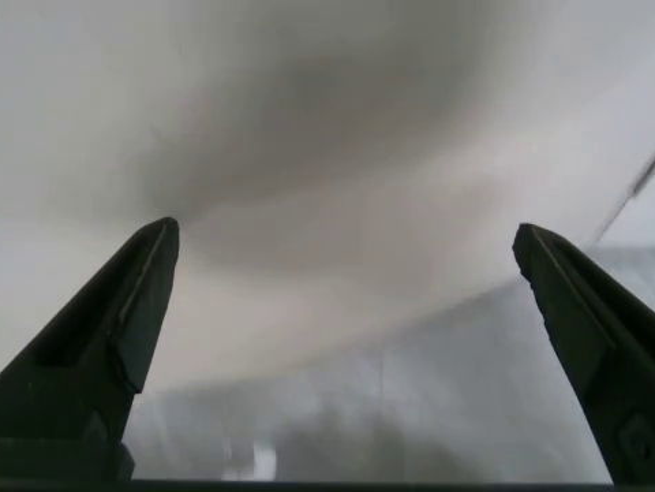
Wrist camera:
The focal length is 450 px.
Looking at this photo, what's the depth of pixel 445,362? 26.0 inches
Is pixel 545,431 more distant from the camera than 18 inches? yep
Distance, pixel 445,362 to pixel 501,351? 3.1 inches
Which is more close to camera, pixel 549,427 or pixel 304,463? pixel 549,427
Estimate the distance between the camera and pixel 501,351. 24.9 inches
